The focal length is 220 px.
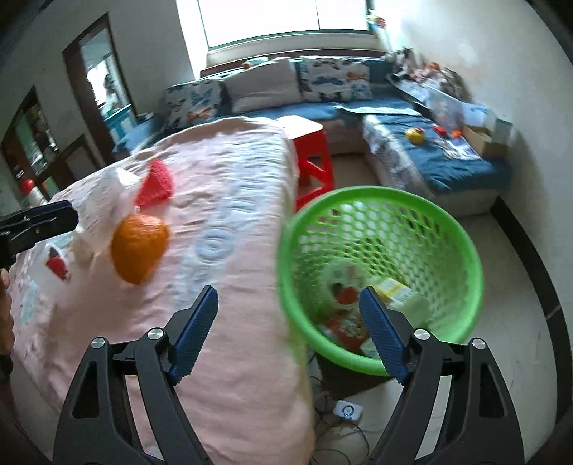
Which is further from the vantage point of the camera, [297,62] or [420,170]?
[297,62]

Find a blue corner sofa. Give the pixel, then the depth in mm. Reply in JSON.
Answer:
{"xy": [429, 157], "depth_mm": 859}

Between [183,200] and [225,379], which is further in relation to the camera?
[183,200]

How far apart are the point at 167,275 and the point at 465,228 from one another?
136.1 cm

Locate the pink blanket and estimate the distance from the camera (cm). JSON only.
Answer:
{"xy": [229, 222], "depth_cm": 27.3}

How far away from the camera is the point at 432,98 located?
3.447ft

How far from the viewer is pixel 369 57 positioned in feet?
5.483

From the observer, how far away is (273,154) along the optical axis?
1.255ft

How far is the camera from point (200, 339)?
86mm

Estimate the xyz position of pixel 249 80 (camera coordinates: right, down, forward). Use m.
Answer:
(-0.325, -1.271, 1.533)

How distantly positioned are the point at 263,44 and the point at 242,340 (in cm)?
278.5

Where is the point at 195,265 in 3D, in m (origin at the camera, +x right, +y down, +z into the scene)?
(-0.105, 0.039, 0.234)

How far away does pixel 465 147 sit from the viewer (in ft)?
2.857

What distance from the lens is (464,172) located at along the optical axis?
2.499 feet

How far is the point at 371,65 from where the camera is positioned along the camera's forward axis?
1.497 m

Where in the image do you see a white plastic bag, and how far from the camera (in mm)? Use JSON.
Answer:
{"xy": [104, 203], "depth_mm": 240}

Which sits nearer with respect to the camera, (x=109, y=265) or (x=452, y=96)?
(x=109, y=265)

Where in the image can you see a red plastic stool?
(311, 161)

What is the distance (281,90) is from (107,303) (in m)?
1.879

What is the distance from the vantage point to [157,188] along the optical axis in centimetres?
32.0

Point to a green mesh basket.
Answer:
(462, 250)

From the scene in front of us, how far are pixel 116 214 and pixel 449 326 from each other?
44.8cm
